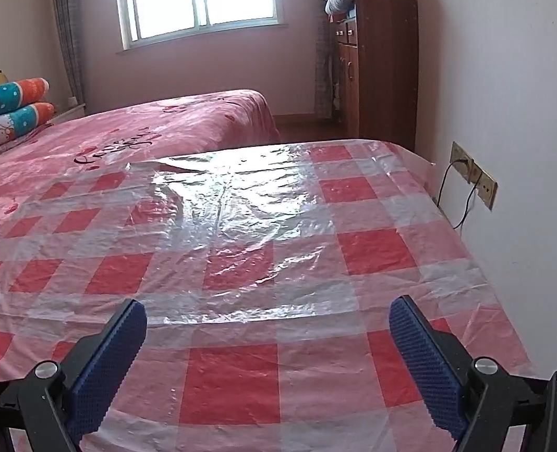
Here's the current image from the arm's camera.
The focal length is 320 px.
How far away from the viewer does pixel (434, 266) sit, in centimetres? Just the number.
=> 23.3
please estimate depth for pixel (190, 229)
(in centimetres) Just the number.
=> 31.4
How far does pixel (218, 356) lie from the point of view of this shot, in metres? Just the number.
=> 0.188
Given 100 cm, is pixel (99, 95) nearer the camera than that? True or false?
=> false
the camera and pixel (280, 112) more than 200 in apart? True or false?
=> false
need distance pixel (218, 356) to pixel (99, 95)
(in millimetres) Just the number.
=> 3131
